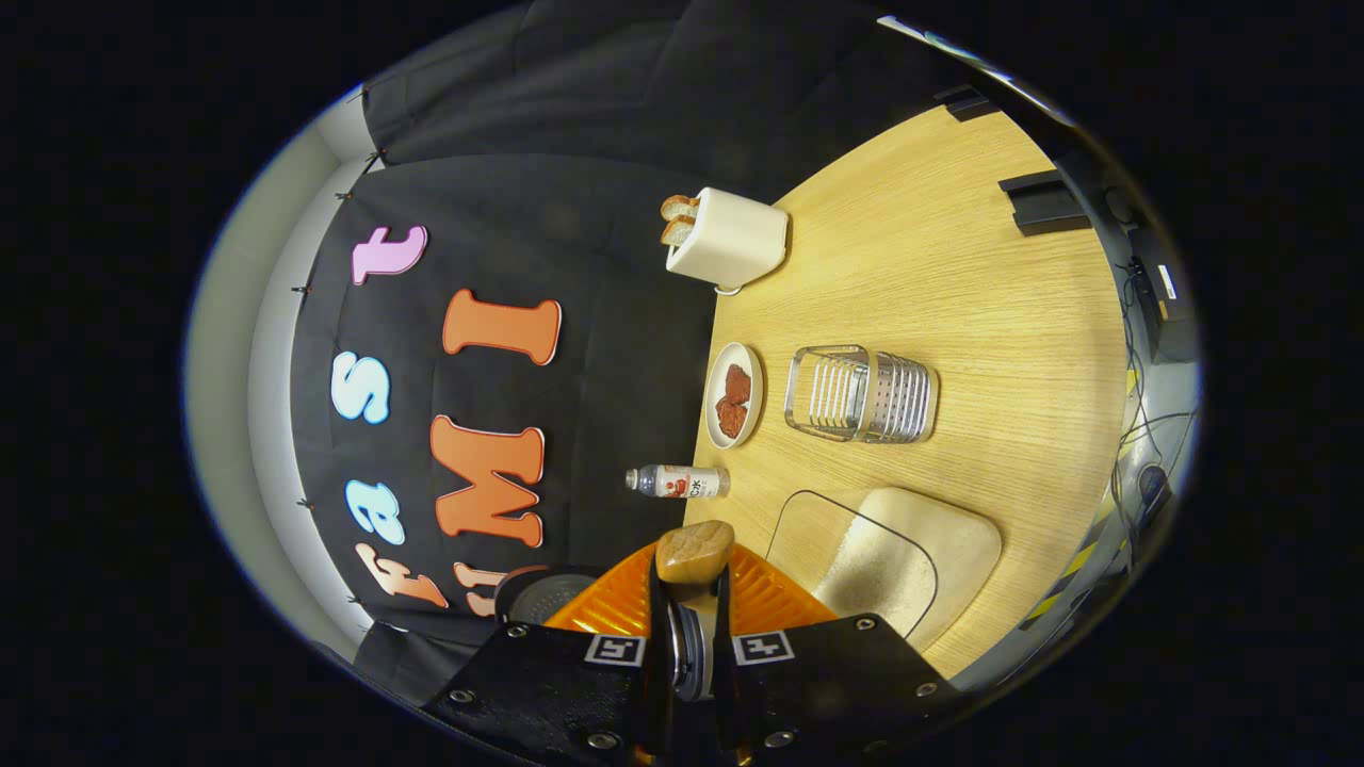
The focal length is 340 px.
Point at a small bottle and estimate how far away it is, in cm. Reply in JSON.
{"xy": [682, 482], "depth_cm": 59.8}
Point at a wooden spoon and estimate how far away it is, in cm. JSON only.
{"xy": [695, 552], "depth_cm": 10.8}
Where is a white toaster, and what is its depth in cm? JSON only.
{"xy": [731, 241], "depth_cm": 46.6}
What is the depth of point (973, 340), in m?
0.204
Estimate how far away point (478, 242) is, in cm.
67.8
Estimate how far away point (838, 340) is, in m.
0.394
